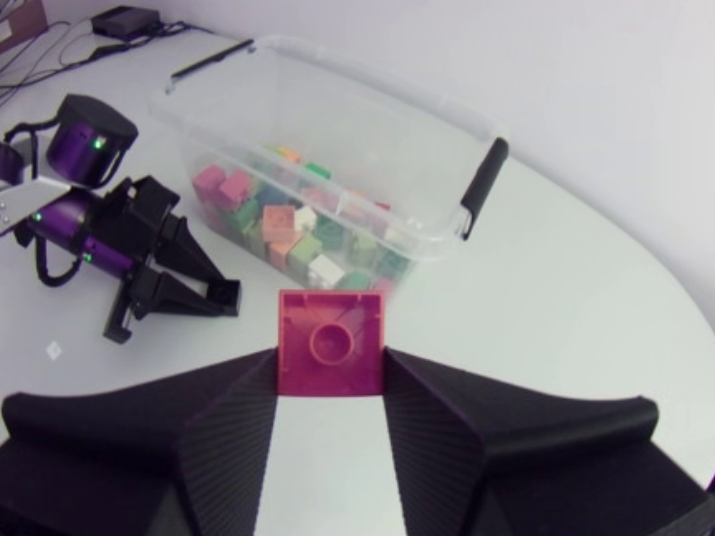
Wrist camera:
From this vantage point, how far off is the red brick at [330, 331]? (Unit: mm) Just the number.
=> 110
Can you estimate how far point [111, 144] is from the red brick at [330, 331]? (Unit: mm) Just the number.
=> 229
Determine the distance from point [480, 288] to point [101, 531]. (Unit: mm) Just the number.
=> 433
